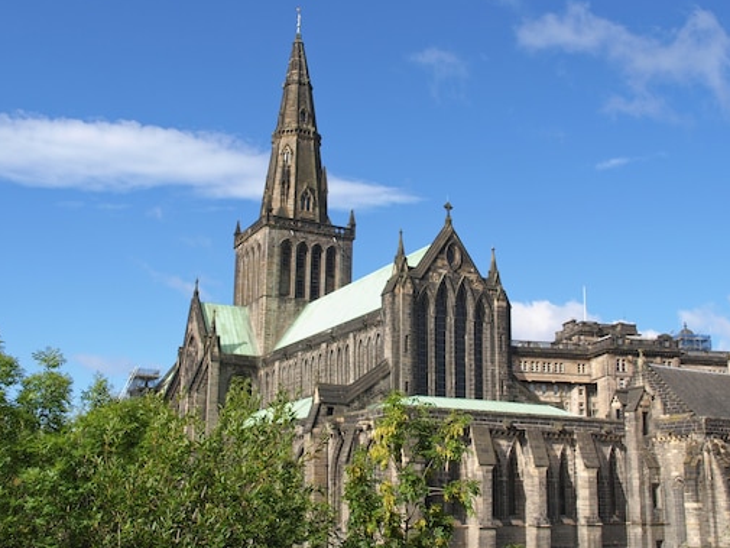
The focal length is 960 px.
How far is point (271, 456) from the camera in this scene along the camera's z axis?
25.6m

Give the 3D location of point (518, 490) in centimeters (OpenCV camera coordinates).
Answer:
(970, 1373, 6049)

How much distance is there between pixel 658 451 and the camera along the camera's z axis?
212 feet

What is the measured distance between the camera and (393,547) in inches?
1017

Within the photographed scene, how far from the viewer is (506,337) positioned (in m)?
74.4

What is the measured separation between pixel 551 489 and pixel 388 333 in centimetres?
1684

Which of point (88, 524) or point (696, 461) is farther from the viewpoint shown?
point (696, 461)

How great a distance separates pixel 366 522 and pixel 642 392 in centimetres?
4350

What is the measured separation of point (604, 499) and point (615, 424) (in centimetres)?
522

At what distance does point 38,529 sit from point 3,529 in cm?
101

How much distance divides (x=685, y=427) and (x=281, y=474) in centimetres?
4405

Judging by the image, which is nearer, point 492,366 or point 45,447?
point 45,447

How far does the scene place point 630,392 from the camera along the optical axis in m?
66.4

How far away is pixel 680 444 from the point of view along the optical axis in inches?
2485

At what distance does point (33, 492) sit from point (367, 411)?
1564 inches

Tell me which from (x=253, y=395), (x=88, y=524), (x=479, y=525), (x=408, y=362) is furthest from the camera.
(x=408, y=362)

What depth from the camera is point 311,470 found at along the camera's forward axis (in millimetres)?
63669

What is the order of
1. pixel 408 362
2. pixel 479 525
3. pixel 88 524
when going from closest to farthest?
pixel 88 524 < pixel 479 525 < pixel 408 362

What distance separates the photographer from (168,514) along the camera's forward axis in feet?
73.4

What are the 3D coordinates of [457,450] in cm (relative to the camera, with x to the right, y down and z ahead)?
(254, 484, 2625)

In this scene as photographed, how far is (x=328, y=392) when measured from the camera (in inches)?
2653

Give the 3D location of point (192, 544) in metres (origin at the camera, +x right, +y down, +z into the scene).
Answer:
(-3.97, 6.24, 22.13)

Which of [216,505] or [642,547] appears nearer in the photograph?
[216,505]
